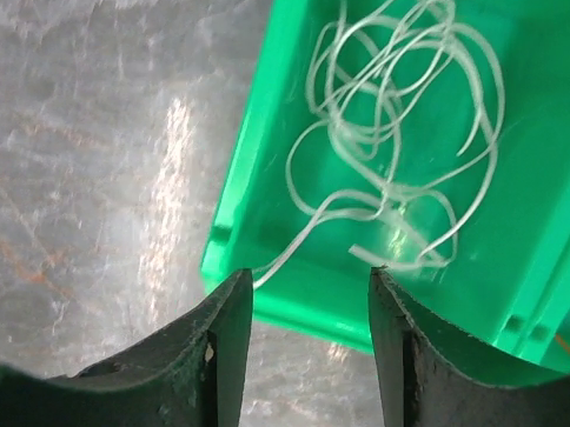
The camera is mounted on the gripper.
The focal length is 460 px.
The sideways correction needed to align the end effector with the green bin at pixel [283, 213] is 0.5 inches to the left.
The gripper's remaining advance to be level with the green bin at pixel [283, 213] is 3.0 inches.
